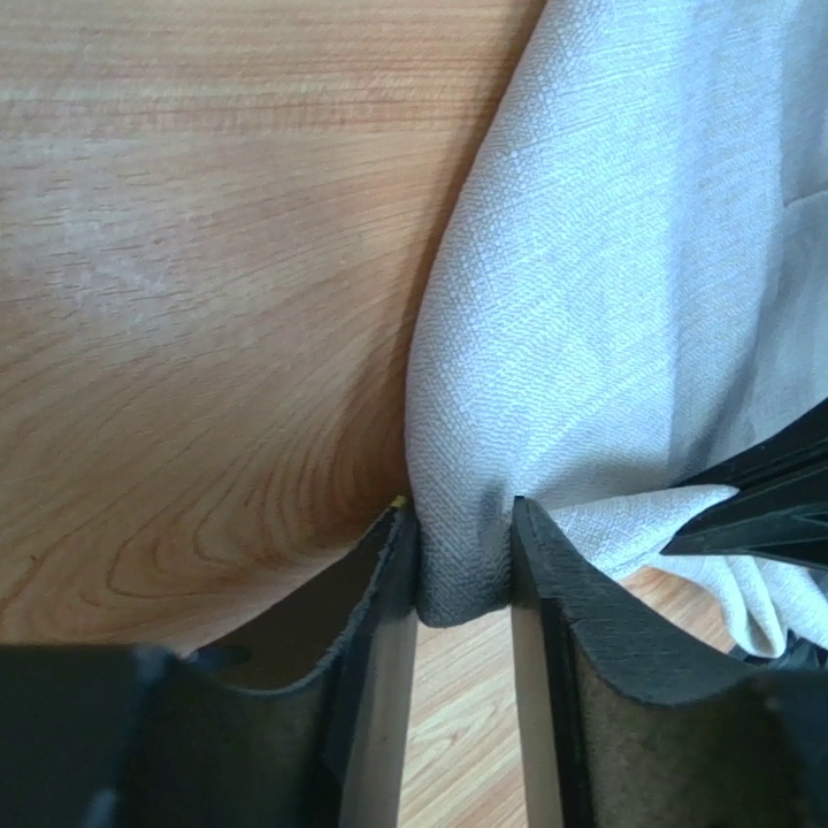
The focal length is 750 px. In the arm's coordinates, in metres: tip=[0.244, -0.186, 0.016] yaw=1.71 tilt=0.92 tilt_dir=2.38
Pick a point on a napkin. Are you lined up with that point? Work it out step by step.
Napkin: pixel (690, 224)
Where the gripper would land if lowered straight down: (464, 516)
Error right in the picture ≈ 0.085 m
Error up in the picture ≈ 0.052 m
Picture right, in the arm's axes = (cos(yaw), sin(yaw)) = (cos(1.71), sin(1.71)) = (-0.139, 0.990)
Picture up, in the arm's axes = (-sin(yaw), cos(yaw)) = (-0.990, -0.139)
Move = error right × picture right + error up × picture up = 0.085 × (-0.139, 0.990) + 0.052 × (-0.990, -0.139) = (-0.063, 0.077) m
Target = tip + move = (0.244, -0.186) + (-0.063, 0.077) = (0.181, -0.109) m
Distance to move = √((-0.063)² + 0.077²) = 0.099 m
Lined up (within 0.02 m)? 0.099 ≥ 0.02, so no
